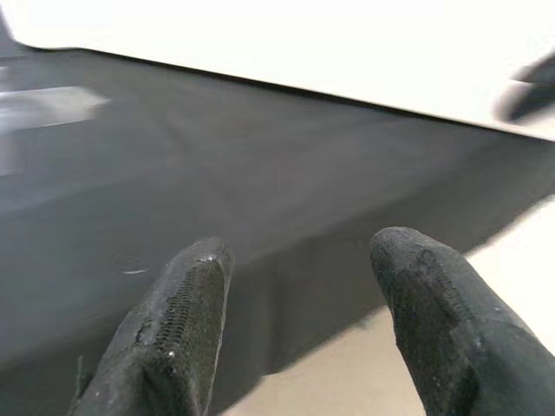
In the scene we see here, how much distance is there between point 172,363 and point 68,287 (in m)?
0.108

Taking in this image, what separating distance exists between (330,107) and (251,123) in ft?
0.225

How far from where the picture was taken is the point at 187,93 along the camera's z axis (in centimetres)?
28.7

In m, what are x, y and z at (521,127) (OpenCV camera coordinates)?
(0.180, -0.061, 0.263)

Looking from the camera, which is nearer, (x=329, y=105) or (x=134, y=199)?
(x=134, y=199)

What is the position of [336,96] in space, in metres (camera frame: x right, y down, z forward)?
(0.047, -0.095, 0.297)

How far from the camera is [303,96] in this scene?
0.293 m

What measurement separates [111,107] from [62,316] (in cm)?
17.6

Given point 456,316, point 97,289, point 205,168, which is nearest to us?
point 456,316

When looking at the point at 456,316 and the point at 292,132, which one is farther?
the point at 292,132

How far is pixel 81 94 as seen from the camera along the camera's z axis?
268 mm

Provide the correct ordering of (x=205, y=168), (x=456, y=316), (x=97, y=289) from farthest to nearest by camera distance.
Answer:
(x=205, y=168) → (x=97, y=289) → (x=456, y=316)

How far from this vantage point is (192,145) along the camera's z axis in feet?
0.751

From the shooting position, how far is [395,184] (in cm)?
21.2

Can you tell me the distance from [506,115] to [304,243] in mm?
195

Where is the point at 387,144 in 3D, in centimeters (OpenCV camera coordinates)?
(7.4, -4.5, 24.5)

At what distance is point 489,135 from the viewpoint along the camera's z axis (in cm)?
25.8

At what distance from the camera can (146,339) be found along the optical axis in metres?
0.061

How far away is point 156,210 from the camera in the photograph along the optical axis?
17.8 cm

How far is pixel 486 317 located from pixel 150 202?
161 millimetres

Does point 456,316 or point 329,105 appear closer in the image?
point 456,316

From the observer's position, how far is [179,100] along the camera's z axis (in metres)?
0.277

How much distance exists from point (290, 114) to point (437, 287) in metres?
0.217
